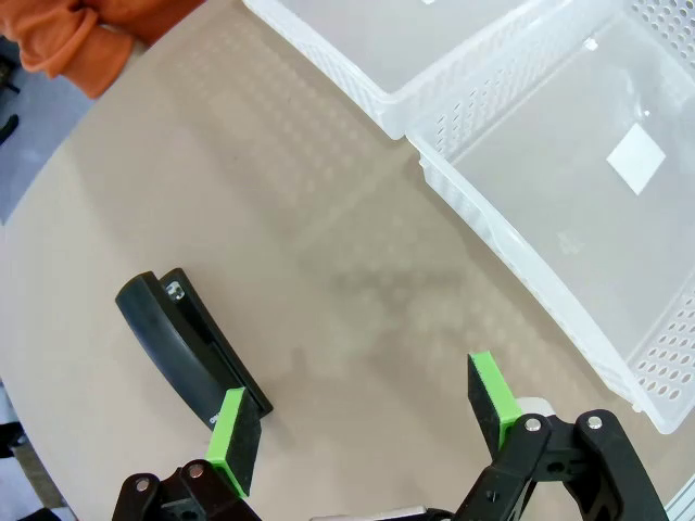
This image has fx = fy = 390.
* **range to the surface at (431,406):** 234 millimeters.
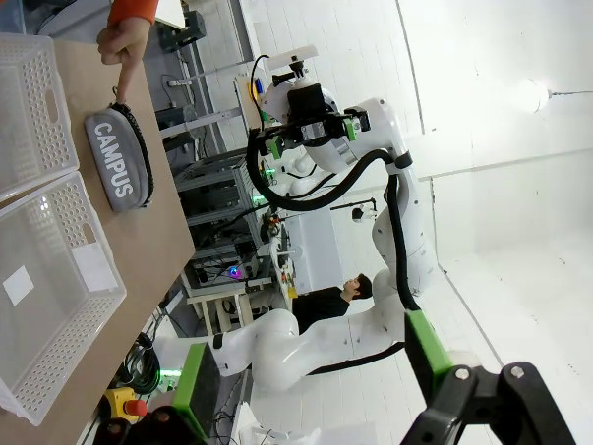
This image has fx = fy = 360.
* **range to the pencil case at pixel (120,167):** 623 millimeters.
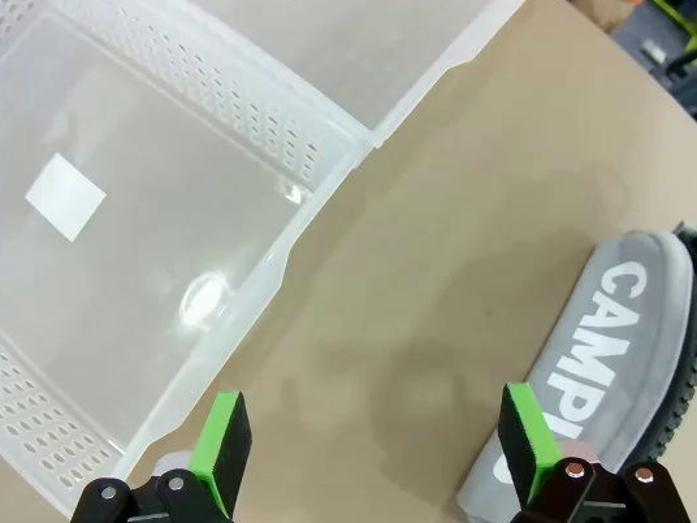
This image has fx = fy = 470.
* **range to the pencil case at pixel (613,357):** 227 millimeters.
